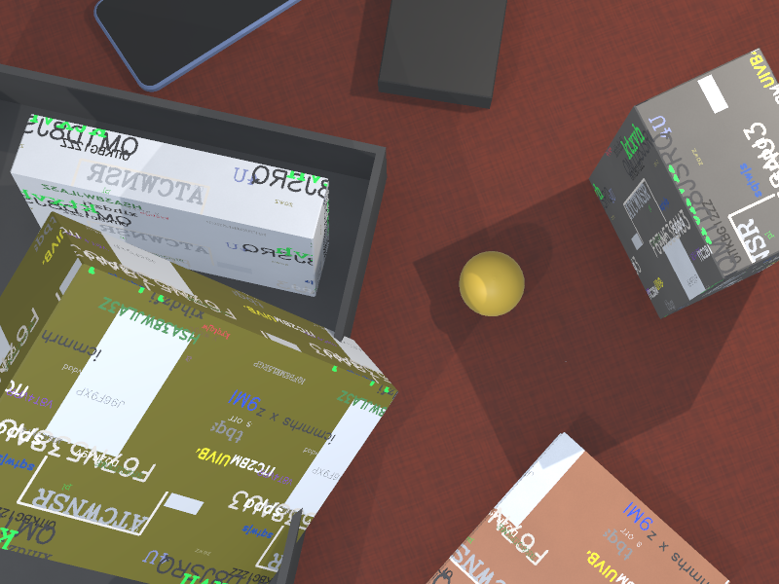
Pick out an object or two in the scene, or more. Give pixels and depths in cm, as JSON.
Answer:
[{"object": "box", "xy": [697, 183], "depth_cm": 66.9}]

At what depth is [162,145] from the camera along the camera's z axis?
2.431ft

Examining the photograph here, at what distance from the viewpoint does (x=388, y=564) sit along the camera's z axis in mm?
801

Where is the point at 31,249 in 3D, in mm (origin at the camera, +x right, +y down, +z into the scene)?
(-174, -21, 643)

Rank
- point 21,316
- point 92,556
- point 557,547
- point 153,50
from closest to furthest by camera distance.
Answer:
point 21,316 → point 92,556 → point 557,547 → point 153,50

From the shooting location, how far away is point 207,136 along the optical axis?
32.08 inches

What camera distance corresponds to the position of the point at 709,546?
2.631 feet

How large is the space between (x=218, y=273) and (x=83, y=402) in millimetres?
196

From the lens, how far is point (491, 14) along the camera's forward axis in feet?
2.712

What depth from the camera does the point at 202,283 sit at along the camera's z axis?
68.5 centimetres

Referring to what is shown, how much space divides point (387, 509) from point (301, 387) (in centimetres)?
14.8

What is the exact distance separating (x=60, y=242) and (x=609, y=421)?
1.189ft

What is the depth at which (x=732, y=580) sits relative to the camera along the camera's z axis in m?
0.799

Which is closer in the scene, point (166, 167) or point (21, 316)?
point (21, 316)

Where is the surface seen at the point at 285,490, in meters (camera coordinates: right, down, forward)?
(-0.057, 0.108, 0.721)

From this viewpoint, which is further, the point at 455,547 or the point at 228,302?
the point at 455,547

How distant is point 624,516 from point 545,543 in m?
0.050

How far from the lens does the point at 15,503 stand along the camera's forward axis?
643mm
